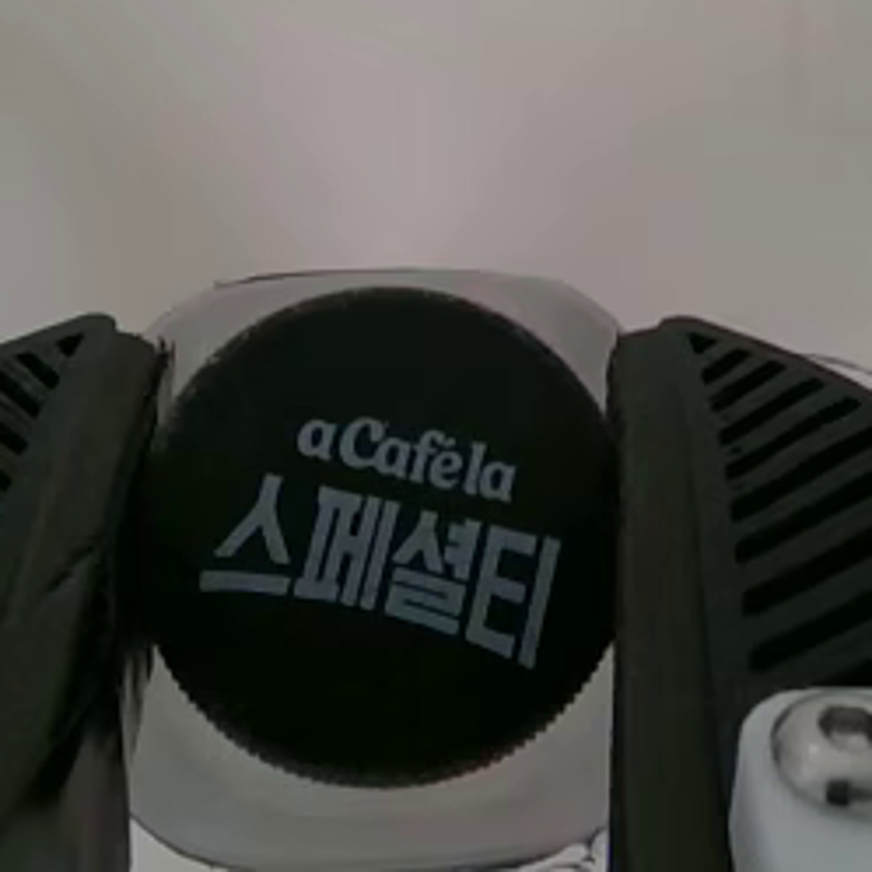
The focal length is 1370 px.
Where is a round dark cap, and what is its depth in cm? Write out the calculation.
Pixel: (376, 555)
Edges: (370, 782), (381, 291)
Size in the image = sqrt((381 - 370)^2 + (782 - 291)^2) = 491 px
True size ≈ 3.8 cm
Distance = focal length * true size / size in the image = 1370 * 3.8 / 491 = 10.6 cm
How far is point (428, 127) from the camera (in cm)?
34.5
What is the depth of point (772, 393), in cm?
11.0
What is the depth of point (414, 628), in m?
0.10
